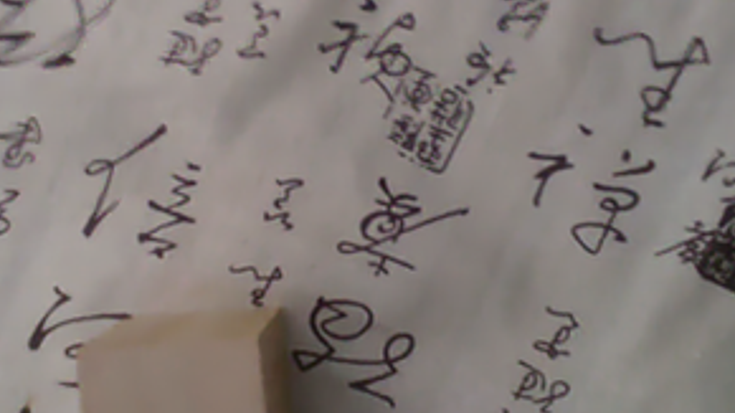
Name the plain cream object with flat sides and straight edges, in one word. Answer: Block
depth from camera for the surface at x=470, y=267
I need it in mm. Answer: Depth: 387 mm.
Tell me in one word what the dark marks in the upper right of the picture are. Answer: Writing
Say how far the block at x=183, y=399 is from the surface at x=470, y=267. I need it in mm. Answer: I get 107 mm.
Depth estimate for the surface at x=401, y=335, please. I need it in mm. Answer: Roughly 390 mm from the viewpoint.
i need the depth for the block at x=183, y=399
I need it in mm. Answer: 341 mm or so.
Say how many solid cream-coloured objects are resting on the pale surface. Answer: There is one.
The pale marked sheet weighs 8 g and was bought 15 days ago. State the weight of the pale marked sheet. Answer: The pale marked sheet weighs 8 g.
